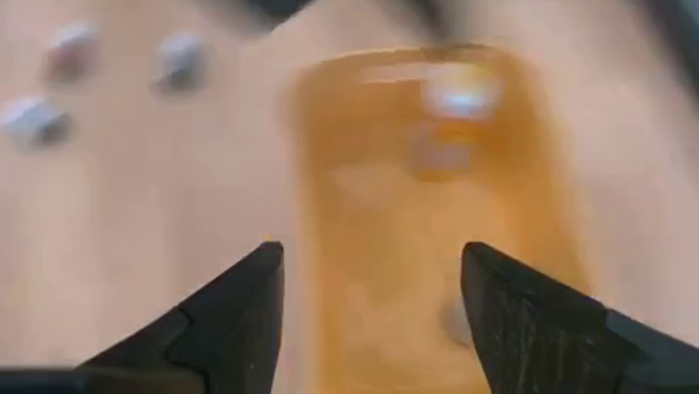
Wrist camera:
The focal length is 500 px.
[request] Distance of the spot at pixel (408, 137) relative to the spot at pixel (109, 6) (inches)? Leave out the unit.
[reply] 10.6
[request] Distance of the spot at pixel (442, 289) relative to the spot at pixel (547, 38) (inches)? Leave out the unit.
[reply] 8.3
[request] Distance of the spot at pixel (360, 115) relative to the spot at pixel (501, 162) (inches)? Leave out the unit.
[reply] 3.9
